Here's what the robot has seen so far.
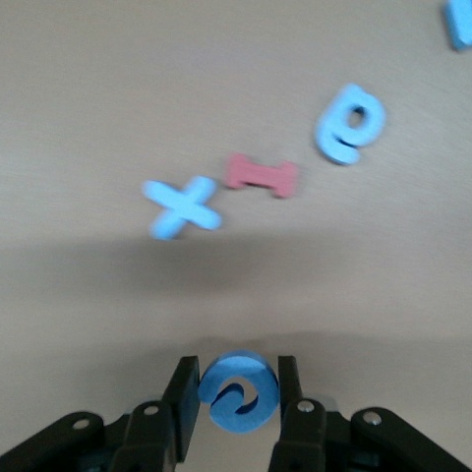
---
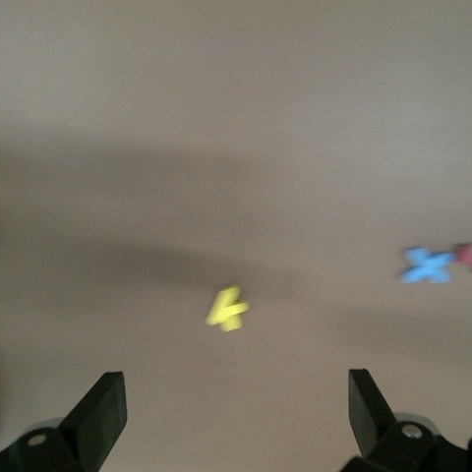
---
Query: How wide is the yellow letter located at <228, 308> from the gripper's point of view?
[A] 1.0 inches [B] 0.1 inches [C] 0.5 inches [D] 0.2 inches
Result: A
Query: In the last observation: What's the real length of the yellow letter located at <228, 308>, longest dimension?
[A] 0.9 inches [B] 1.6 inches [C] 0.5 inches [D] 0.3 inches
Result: B
